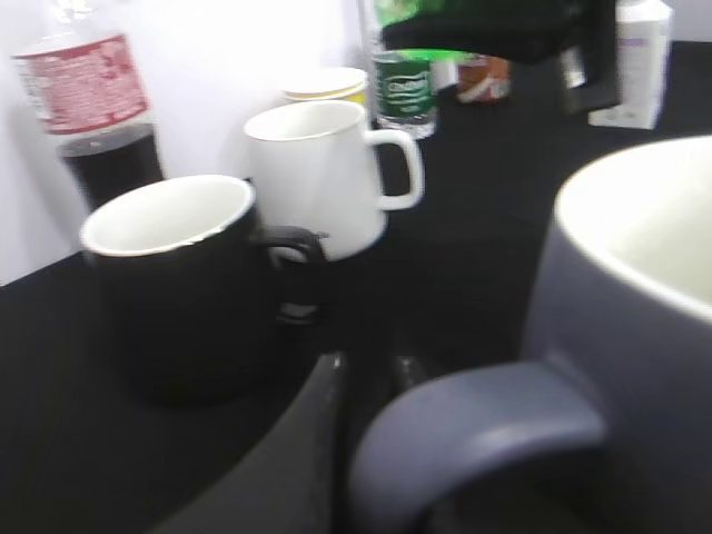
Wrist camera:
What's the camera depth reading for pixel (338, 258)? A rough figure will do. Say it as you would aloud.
Fourteen inches

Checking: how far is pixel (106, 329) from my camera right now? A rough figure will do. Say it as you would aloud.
Thirteen inches

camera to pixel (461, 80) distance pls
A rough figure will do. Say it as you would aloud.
Twenty-three inches

